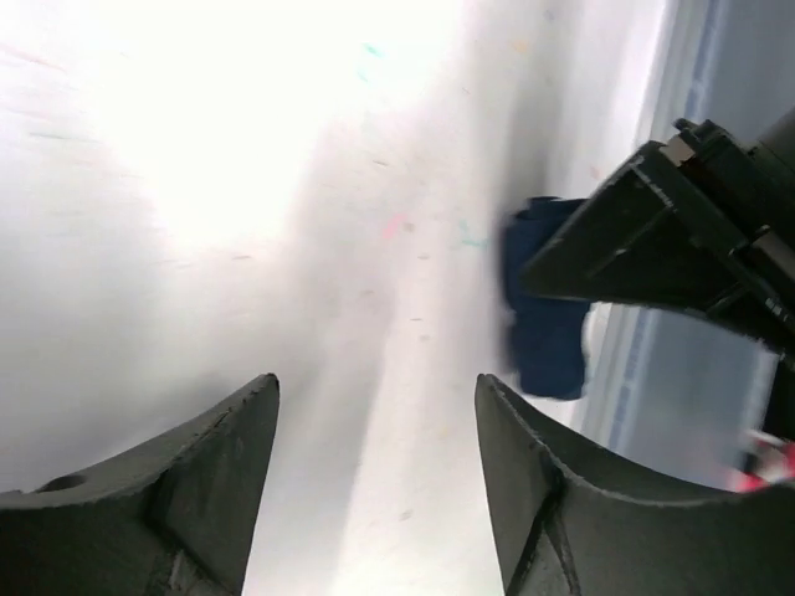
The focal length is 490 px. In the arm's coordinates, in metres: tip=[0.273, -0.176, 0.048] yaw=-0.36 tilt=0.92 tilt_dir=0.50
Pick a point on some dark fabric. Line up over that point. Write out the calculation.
Dark fabric: at (544, 334)
Going straight down, the gripper lands at: (310, 352)
Gap right in the image ≈ 0.108 m
Gap up in the image ≈ -0.006 m, after correcting for the viewing angle (in raw pixels, the point is above the landing spot)
Image right, in the arm's axes = (cos(yaw), sin(yaw)) = (cos(-0.36), sin(-0.36)) = (0.936, -0.352)
Image up, in the arm's axes = (-sin(yaw), cos(yaw)) = (0.352, 0.936)
Move = gap right × image right + gap up × image up = 0.108 × (0.936, -0.352) + (-0.006) × (0.352, 0.936) = (0.099, -0.044) m
Target = tip + move = (0.273, -0.176) + (0.099, -0.044) = (0.372, -0.220) m
Length of the move = √(0.099² + (-0.044)²) = 0.108 m
Lined up before moving (within 0.02 m)? 0.108 ≥ 0.02, so no
